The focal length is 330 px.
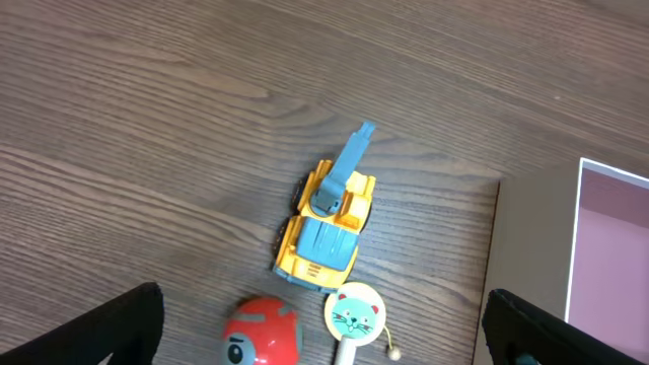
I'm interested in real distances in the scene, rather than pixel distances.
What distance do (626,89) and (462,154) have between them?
0.780 feet

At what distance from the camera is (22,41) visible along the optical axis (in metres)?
0.29

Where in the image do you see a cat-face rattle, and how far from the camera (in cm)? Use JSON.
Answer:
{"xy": [354, 314], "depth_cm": 26.9}

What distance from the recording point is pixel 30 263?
0.835 feet

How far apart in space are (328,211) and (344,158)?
0.125ft

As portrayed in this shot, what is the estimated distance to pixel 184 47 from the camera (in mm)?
310

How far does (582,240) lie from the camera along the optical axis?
0.33 metres

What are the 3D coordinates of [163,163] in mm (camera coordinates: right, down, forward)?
(-142, -17, 286)

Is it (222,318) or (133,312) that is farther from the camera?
(222,318)

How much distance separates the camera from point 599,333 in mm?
315

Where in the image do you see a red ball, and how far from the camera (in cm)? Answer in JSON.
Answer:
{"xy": [263, 333], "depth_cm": 22.0}

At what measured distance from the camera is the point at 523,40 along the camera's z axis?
0.38 m

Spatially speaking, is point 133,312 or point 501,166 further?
point 501,166

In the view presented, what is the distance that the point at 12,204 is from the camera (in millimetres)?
261

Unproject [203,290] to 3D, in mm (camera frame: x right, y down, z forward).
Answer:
(-102, 88, 271)

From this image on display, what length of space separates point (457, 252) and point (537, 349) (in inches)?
10.01

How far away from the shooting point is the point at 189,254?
0.900 ft

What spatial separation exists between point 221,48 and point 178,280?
0.22m

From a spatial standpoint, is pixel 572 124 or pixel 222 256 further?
pixel 572 124
